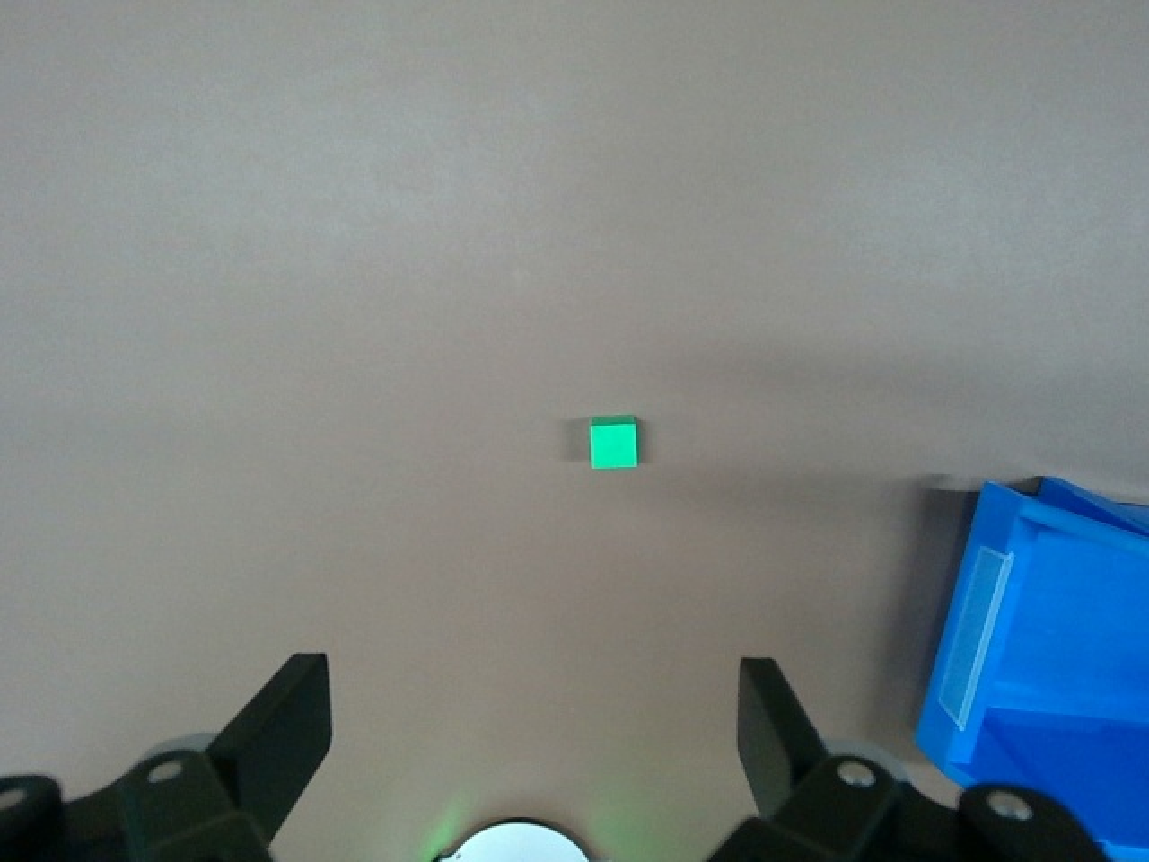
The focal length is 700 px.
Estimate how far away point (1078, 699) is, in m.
0.575
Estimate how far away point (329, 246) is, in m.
0.508
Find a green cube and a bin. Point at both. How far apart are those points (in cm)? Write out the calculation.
Green cube: at (613, 442), depth ≈ 52.2 cm
Bin: at (1042, 667), depth ≈ 56.8 cm
Offset in the image plane ≈ 40.2 cm
Depth offset = 56.8 − 52.2 = 4.6 cm
Total distance = √(offset in the image plane² + depth offset²) = √(40.2² + 4.6²) = 40.5 cm
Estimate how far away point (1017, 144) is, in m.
0.481
